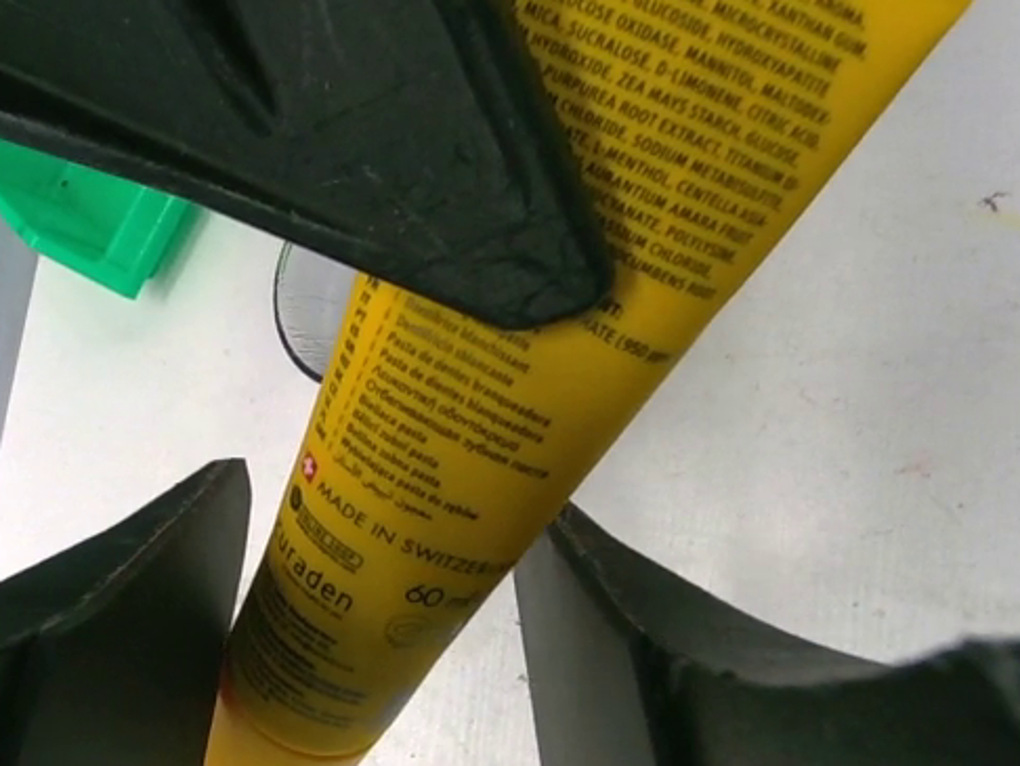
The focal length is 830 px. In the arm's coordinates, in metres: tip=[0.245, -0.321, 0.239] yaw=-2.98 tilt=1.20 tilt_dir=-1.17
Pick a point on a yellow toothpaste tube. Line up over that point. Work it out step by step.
Yellow toothpaste tube: pixel (725, 26)
Where the gripper would land: (695, 549)
Offset right in the picture ≈ 0.075 m
Offset up in the picture ≈ 0.026 m
Picture right, in the arm's axes = (cos(yaw), sin(yaw)) = (cos(-2.98), sin(-2.98)) = (-0.987, -0.161)
Picture up, in the arm's axes = (-sin(yaw), cos(yaw)) = (0.161, -0.987)
Move = offset right × picture right + offset up × picture up = 0.075 × (-0.987, -0.161) + 0.026 × (0.161, -0.987) = (-0.070, -0.038) m
Goal = tip + move = (0.245, -0.321) + (-0.070, -0.038) = (0.175, -0.359) m
Length of the move = √((-0.070)² + (-0.038)²) = 0.080 m
Lined up before moving (within 0.02 m)? 0.080 ≥ 0.02, so no
